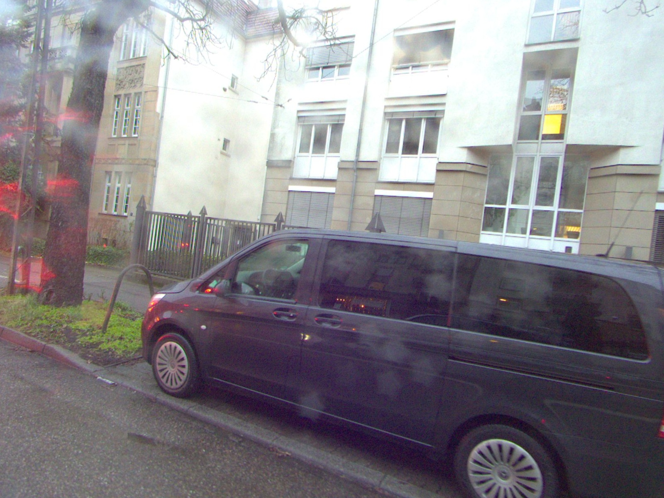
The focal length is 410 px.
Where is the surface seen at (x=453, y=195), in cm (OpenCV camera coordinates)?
(407, -172, 1377)

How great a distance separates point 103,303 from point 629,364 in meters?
8.06

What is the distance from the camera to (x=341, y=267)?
3.46m

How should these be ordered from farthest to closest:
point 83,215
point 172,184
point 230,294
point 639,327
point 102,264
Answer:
point 172,184 > point 102,264 > point 83,215 > point 230,294 > point 639,327

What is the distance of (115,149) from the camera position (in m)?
22.0

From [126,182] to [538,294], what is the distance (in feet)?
74.5

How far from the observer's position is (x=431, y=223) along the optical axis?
14027 millimetres

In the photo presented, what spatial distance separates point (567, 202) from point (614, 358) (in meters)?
15.4

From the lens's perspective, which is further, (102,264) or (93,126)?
(102,264)

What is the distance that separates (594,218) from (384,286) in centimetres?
1165

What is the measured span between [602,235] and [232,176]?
2024 centimetres

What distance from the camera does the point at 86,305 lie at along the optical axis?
6.90 metres

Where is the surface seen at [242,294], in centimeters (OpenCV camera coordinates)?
(-87, 43, 397)

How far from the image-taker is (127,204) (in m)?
21.6

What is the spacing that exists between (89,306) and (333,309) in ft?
17.9

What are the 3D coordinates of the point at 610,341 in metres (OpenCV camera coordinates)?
(1.72, 0.55, 2.53)

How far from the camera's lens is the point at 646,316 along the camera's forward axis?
254 cm

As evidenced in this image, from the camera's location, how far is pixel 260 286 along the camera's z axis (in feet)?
14.9

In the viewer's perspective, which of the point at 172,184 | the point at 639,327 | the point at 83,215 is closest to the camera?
the point at 639,327

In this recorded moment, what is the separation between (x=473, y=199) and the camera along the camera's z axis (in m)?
13.7

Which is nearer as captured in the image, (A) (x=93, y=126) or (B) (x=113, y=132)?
(A) (x=93, y=126)

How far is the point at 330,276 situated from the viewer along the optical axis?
3.49 metres

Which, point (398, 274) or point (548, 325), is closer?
point (548, 325)
